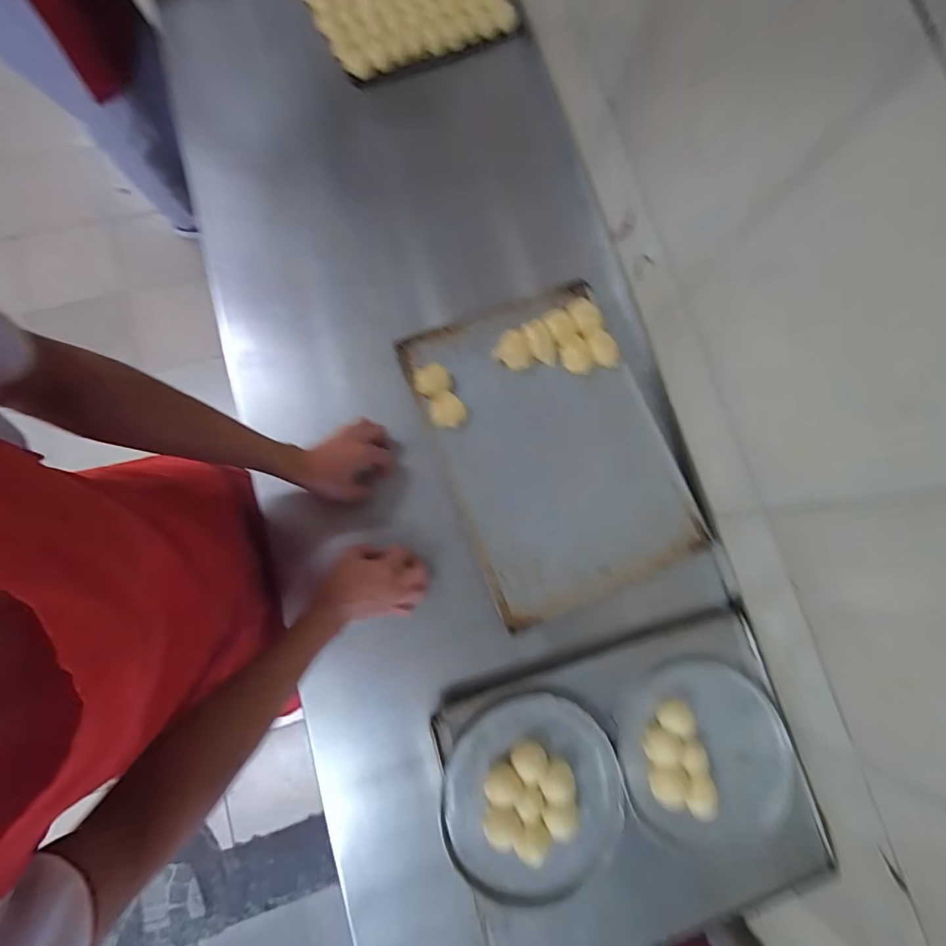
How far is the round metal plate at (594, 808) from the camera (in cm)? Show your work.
Edges: (535, 692), (535, 905)
True size ≈ 26.1 cm
Size in pixels = 905 − 692 = 213 px
Focal length ≈ 440 px
Distance = focal length × true size ÷ size in pixels = 440 × 26.1 ÷ 213 = 53.9 cm
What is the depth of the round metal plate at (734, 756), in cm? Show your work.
Edges: (707, 659), (707, 849)
True size ≈ 24.3 cm
Size in pixels = 849 − 659 = 190 px
Distance = focal length × true size ÷ size in pixels = 440 × 24.3 ÷ 190 = 56.3 cm
